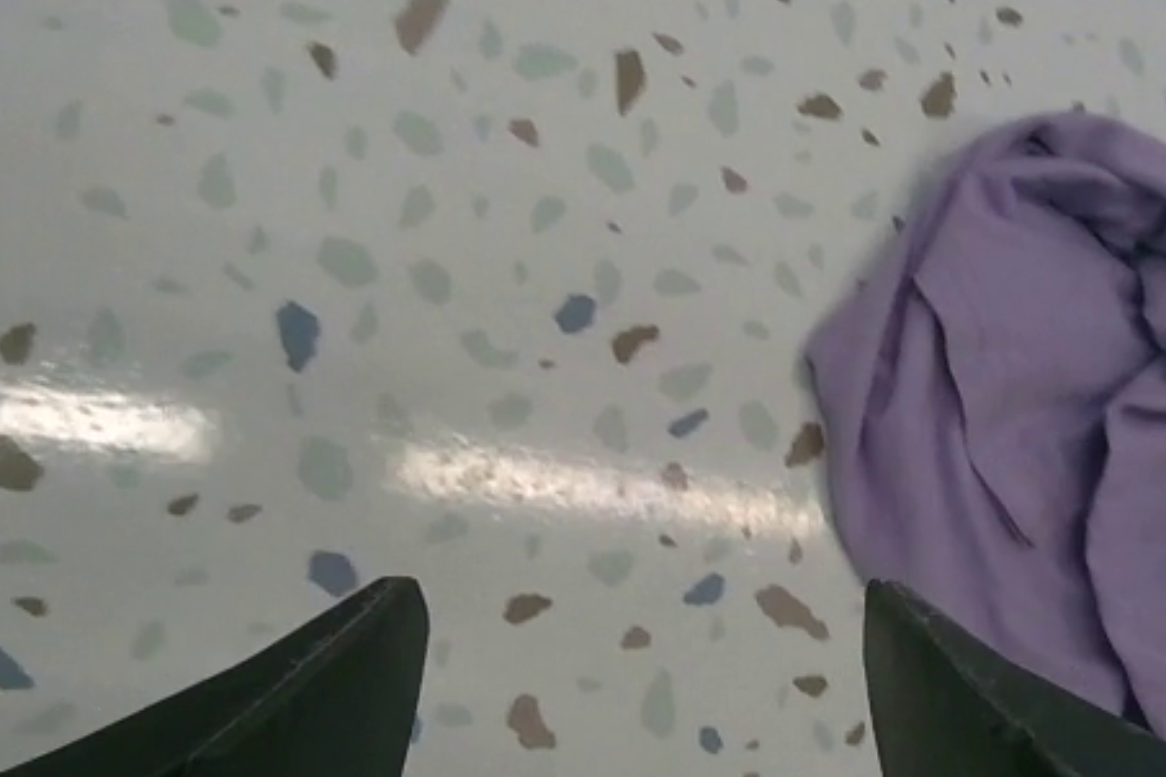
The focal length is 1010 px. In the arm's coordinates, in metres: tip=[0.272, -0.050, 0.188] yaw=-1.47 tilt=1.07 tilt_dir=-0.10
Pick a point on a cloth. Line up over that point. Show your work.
Cloth: pixel (1118, 433)
Spot straight below the gripper: (462, 608)
Error right in the image: about 0.218 m
Error up in the image: about 0.061 m
Image right, in the arm's axes = (cos(yaw), sin(yaw)) = (cos(-1.47), sin(-1.47)) = (0.101, -0.995)
Image up, in the arm's axes = (-sin(yaw), cos(yaw)) = (0.995, 0.101)
Move = error right * image right + error up * image up = 0.218 * (0.101, -0.995) + 0.061 * (0.995, 0.101) = (0.083, -0.211) m
Target = tip + move = (0.272, -0.050) + (0.083, -0.211) = (0.355, -0.261) m
Distance to move = sqrt(0.083^2 + (-0.211)^2) = 0.227 m
Lined up to begin with (within 0.02 m)? 0.227 >= 0.02, so no
